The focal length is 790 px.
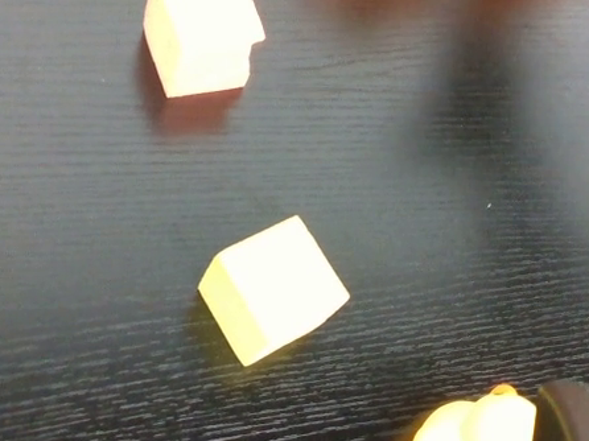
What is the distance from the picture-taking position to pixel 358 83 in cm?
38.6

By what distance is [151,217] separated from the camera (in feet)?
1.05

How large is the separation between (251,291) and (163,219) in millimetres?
62

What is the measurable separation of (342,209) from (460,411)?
0.329 feet

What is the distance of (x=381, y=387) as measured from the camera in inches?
12.50

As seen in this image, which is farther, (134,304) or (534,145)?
(534,145)

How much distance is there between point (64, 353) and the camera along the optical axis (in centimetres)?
28.6

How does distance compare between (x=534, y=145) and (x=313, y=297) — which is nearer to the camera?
(x=313, y=297)

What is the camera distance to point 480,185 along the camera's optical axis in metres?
0.38

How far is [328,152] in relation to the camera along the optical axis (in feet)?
1.19

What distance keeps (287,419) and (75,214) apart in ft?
0.37

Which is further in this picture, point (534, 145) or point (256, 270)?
point (534, 145)

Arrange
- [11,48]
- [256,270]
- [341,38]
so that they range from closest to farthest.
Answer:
1. [256,270]
2. [11,48]
3. [341,38]

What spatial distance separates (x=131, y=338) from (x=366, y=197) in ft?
0.41

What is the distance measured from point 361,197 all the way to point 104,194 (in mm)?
112

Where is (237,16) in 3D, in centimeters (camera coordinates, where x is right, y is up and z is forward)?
(-2.3, 8.3, 32.8)

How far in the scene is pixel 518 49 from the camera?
0.43m

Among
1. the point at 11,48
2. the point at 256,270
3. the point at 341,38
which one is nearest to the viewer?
the point at 256,270

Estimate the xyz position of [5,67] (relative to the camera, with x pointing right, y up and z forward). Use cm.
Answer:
(-11.9, 6.3, 33.2)

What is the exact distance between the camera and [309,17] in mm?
395

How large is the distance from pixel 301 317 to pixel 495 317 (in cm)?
10.7

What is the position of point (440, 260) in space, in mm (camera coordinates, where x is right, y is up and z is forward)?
(65, -18, 354)

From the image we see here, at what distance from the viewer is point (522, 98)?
0.41m
